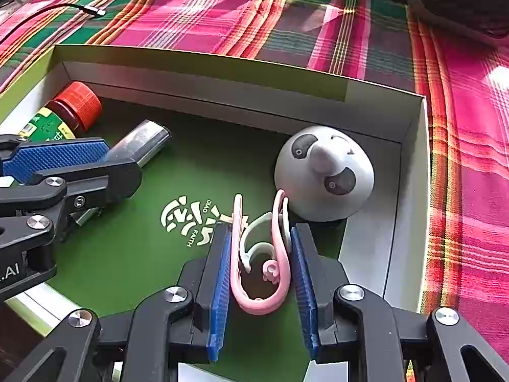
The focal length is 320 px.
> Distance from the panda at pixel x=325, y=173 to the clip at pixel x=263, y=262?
1.7 inches
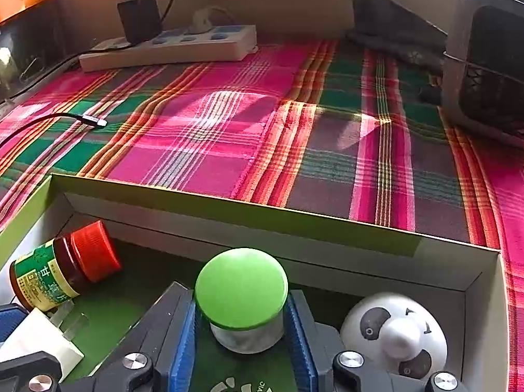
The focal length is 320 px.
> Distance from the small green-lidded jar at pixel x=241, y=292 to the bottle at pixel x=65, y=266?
3.4 inches
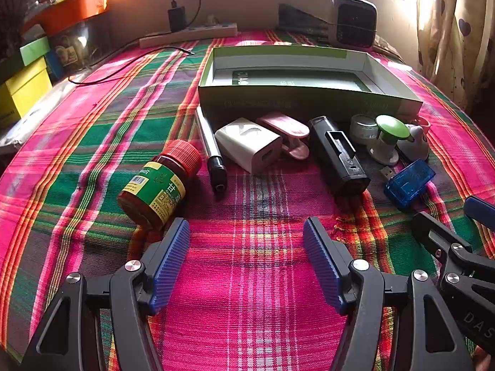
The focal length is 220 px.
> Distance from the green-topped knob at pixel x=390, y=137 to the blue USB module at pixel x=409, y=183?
1.6 inches
